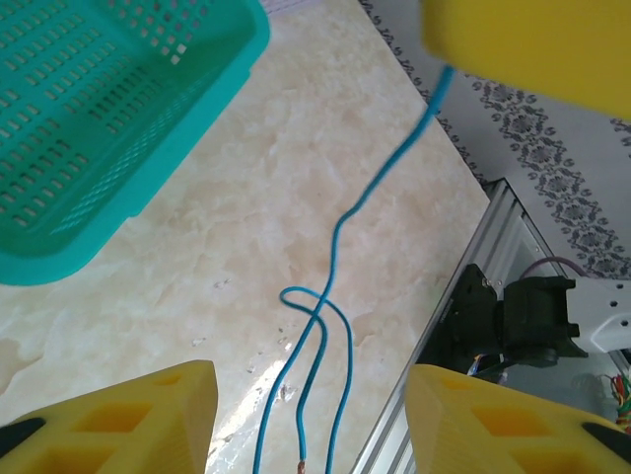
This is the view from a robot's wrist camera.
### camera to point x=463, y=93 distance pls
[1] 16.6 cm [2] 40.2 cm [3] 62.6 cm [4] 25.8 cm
3

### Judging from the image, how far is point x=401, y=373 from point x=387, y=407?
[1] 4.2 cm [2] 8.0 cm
1

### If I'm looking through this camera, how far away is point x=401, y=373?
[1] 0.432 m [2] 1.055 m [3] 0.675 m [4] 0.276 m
1

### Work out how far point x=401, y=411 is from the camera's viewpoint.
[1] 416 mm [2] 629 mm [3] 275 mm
1

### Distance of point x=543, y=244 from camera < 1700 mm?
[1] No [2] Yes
2

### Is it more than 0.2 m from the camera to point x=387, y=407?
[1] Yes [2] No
1

